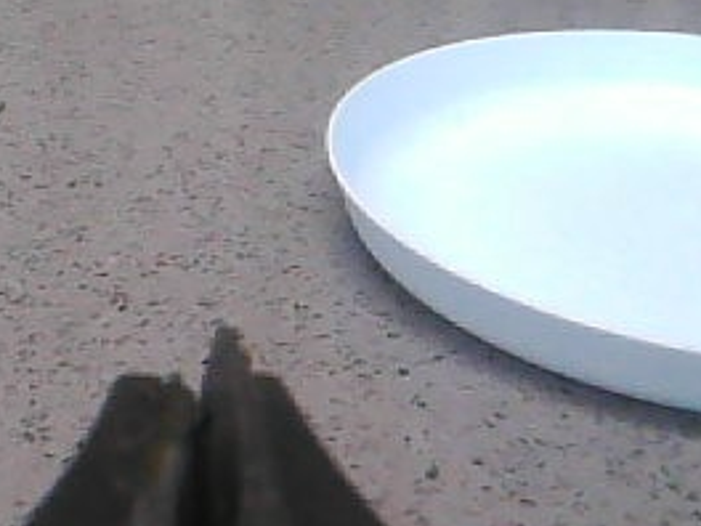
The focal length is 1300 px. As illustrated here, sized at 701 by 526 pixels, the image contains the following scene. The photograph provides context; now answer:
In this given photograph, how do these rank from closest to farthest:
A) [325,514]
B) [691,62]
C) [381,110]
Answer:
[325,514], [381,110], [691,62]

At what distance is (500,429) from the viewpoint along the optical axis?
260 mm

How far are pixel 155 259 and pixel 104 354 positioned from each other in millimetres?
43

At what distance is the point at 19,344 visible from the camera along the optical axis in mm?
273

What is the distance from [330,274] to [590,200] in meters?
0.083

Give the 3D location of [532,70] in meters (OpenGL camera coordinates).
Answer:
(0.055, 0.059, -0.401)

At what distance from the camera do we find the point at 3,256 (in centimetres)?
30.6

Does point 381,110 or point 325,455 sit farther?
point 381,110

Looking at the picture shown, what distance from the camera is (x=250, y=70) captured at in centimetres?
42.5

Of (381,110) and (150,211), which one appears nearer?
(150,211)

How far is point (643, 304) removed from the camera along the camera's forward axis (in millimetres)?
306

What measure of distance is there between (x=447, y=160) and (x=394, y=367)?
105 millimetres

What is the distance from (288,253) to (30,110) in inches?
4.56

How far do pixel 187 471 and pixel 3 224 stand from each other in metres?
0.232

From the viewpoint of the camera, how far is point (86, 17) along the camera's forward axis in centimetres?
46.5

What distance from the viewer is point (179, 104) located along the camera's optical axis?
0.396 metres

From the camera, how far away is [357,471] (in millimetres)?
245

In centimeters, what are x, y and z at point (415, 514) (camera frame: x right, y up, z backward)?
(1.1, -4.4, -23.5)

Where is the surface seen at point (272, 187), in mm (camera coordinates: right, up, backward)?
(-21, 20, -348)

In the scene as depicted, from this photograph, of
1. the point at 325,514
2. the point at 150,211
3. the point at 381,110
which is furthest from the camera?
the point at 381,110

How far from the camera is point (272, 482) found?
94mm

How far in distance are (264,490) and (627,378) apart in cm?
18.4
